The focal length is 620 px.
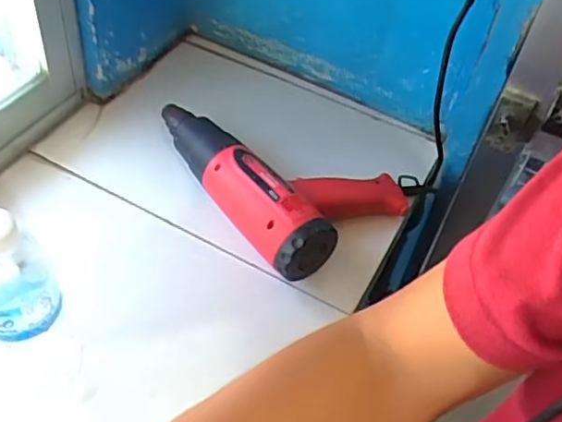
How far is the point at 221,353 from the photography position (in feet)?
1.924

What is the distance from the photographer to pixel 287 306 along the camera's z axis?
627 mm

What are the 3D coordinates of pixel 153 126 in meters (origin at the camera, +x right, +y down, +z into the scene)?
(-0.163, -0.109, 0.792)

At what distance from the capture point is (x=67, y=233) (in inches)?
25.52

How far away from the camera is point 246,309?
2.035 feet

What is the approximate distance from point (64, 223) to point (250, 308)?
21.8 cm

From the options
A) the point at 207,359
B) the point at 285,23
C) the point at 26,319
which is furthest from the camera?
the point at 285,23

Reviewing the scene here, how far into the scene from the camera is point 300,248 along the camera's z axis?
0.579 metres

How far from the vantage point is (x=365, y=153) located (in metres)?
0.868

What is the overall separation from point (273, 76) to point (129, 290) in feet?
1.284

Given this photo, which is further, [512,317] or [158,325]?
[158,325]

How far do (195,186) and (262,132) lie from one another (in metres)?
0.239

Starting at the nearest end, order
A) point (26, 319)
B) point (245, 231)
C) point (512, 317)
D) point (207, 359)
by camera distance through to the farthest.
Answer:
point (512, 317), point (26, 319), point (207, 359), point (245, 231)

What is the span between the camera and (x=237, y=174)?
2.097 ft

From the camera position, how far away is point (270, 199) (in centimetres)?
61.1

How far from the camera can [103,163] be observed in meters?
0.740

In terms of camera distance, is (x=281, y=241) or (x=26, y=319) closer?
(x=26, y=319)

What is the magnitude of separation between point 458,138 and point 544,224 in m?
0.515

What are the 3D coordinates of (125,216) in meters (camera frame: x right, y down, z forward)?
(-0.167, 0.006, 0.664)

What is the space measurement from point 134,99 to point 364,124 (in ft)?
1.010

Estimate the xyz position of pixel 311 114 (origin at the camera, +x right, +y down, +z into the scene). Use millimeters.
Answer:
(42, -135, 863)

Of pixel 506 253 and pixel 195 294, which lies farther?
pixel 195 294

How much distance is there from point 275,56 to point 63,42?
28.1 cm
